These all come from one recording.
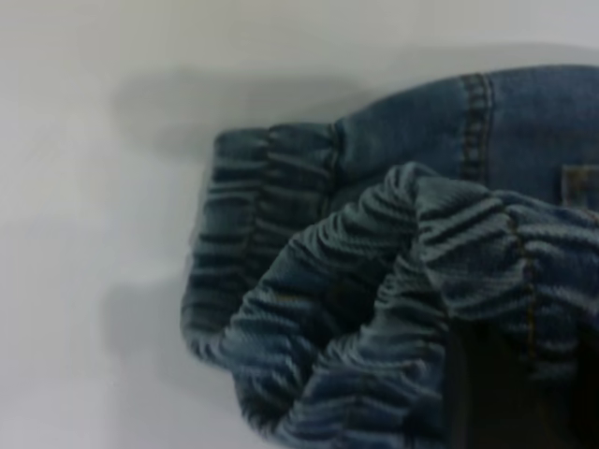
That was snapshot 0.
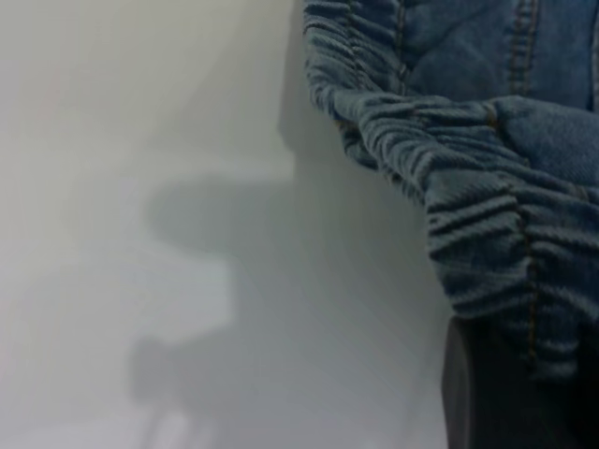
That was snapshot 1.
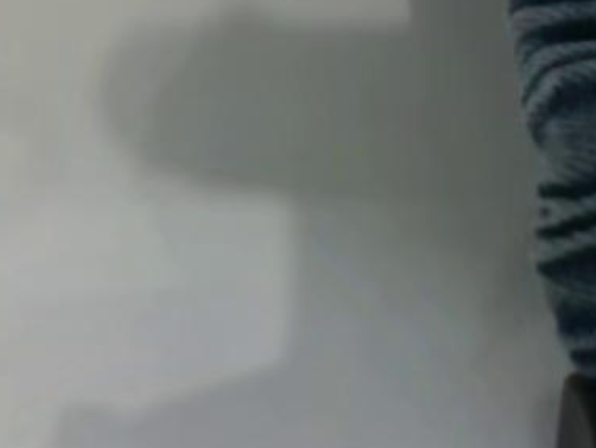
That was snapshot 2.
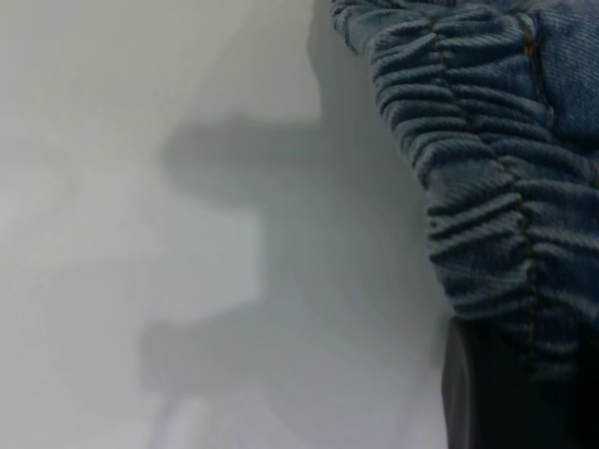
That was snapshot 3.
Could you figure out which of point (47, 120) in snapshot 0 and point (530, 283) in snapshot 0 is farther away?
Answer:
point (47, 120) in snapshot 0
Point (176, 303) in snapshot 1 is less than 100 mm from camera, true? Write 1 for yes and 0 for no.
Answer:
0
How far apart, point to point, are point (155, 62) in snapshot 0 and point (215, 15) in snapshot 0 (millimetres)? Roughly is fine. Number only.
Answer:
30
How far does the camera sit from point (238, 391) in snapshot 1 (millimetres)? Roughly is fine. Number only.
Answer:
249
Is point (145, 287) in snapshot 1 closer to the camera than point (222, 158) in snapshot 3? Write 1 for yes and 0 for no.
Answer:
0
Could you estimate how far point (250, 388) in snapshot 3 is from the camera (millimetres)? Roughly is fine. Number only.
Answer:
213
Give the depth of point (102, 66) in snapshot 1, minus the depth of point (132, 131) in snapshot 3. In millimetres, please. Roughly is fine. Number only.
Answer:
46
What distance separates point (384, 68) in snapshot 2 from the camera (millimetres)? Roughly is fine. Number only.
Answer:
186
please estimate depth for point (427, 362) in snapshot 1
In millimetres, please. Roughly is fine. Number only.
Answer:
258
